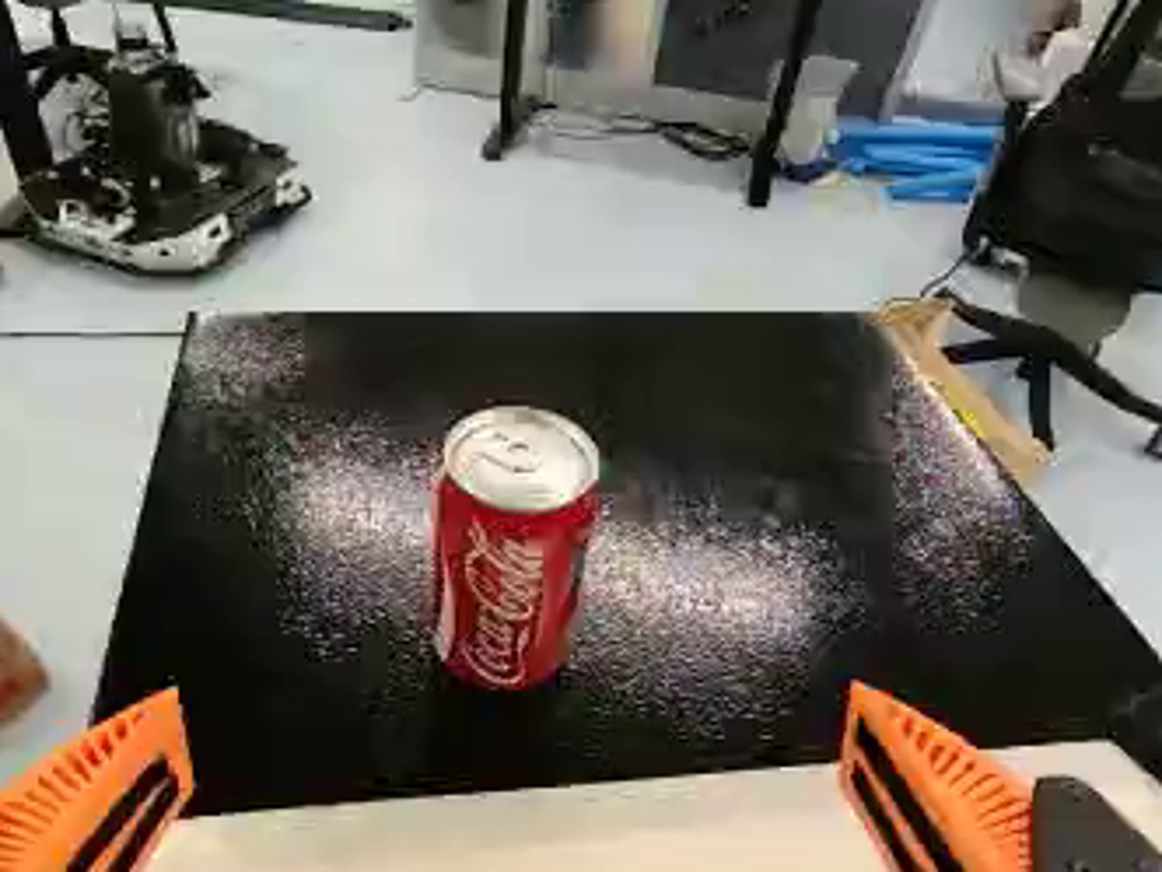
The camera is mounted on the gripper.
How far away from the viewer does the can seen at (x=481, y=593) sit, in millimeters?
300
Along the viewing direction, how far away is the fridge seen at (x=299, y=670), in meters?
0.343
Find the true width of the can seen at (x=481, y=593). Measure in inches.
2.2
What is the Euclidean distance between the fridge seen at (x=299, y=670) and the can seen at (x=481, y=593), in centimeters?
9.3
